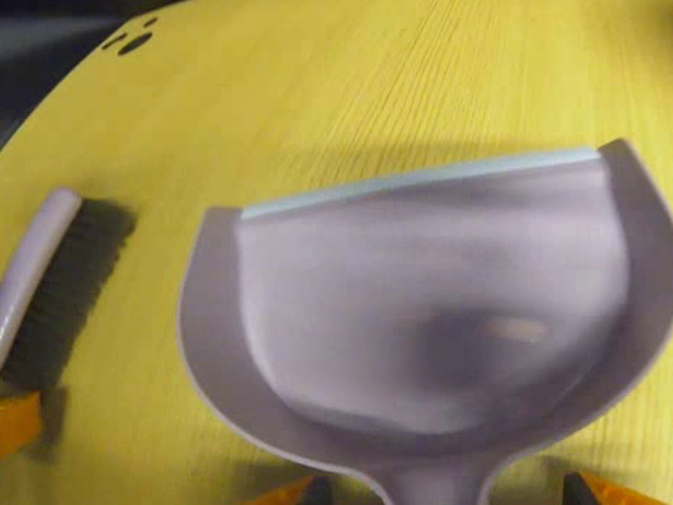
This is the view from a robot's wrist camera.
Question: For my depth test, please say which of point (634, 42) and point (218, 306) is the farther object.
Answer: It's point (634, 42).

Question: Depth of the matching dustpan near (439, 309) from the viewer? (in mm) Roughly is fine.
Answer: It's 184 millimeters away.

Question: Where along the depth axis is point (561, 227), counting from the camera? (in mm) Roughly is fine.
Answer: Estimated at 177 millimeters.

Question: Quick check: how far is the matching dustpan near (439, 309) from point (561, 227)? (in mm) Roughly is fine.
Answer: About 66 millimeters.

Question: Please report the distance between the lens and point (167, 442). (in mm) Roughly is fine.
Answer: That's 204 millimeters.

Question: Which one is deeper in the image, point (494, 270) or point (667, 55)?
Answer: Point (667, 55) is more distant.

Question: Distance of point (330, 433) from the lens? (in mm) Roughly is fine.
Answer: Point (330, 433) sits about 165 millimeters away.

